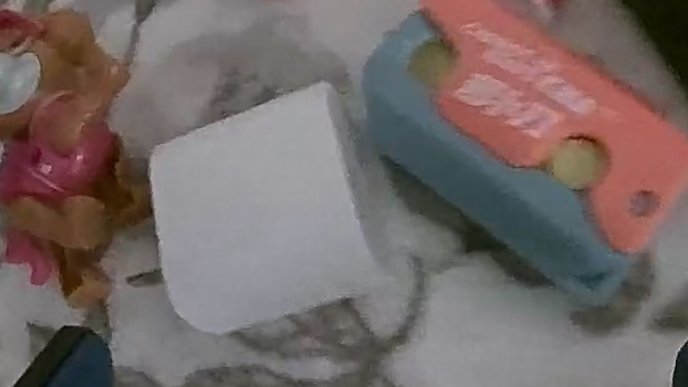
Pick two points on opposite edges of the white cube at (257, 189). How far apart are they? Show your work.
Real size ≈ 4.2 cm
Endpoints: (236, 114), (293, 314)
Size in pixels = √((293 − 236)² + (314 − 114)²) = 208 px
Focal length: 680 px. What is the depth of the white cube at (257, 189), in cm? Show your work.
Depth = focal length × real size ÷ size in pixels = 680 × 4.2 ÷ 208 = 13.7 cm
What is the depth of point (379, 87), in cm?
14.1
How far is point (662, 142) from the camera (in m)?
0.121
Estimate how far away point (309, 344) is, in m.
0.140
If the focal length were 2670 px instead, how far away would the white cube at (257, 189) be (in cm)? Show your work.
Depth = focal length × real size ÷ size in pixels = 2670 × 4.2 ÷ 208 = 53.9 cm
